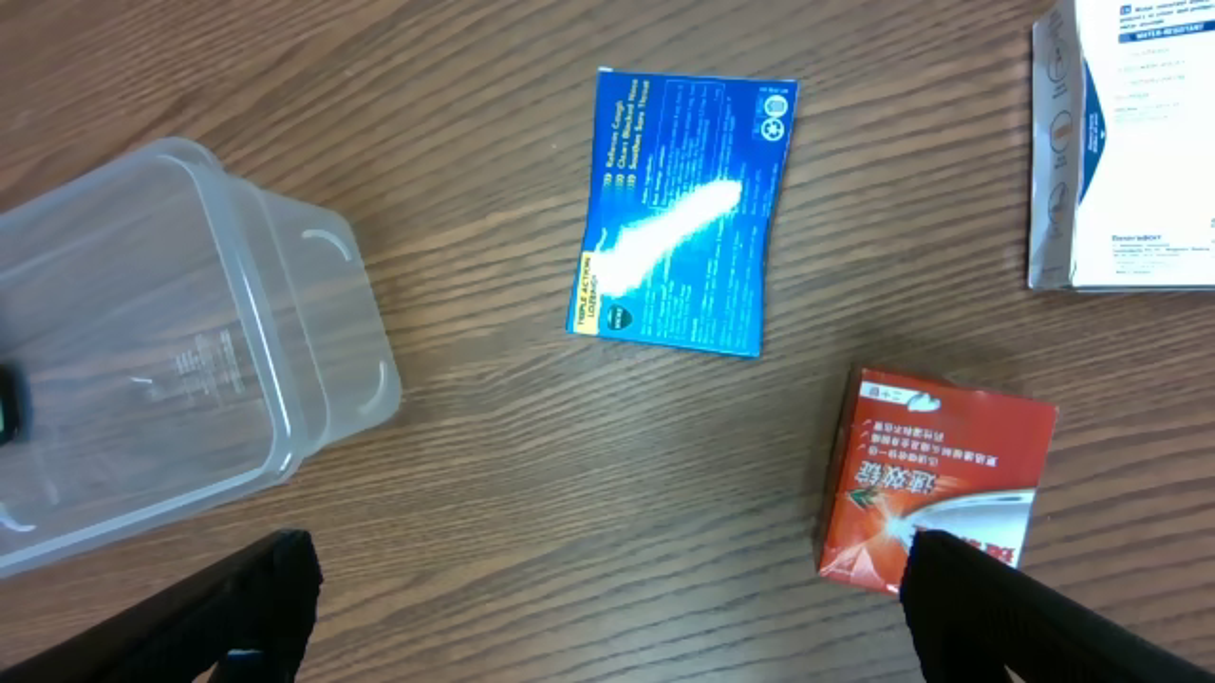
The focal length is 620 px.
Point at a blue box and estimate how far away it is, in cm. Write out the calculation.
Pixel: (693, 131)
Endpoints: (665, 344), (698, 78)
Size in pixels = √((698 − 665)² + (344 − 78)²) = 268 px
Physical size ≈ 10.9 cm
Depth = focal length × physical size ÷ size in pixels = 620 × 10.9 ÷ 268 = 25.2 cm
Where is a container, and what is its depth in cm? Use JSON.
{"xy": [196, 353], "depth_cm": 34.0}
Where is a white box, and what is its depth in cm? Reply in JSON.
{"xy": [1124, 54], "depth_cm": 21.2}
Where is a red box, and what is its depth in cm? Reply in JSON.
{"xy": [942, 444], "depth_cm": 23.3}
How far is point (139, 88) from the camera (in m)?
0.34
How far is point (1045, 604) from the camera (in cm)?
6.7
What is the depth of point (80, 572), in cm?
36.5
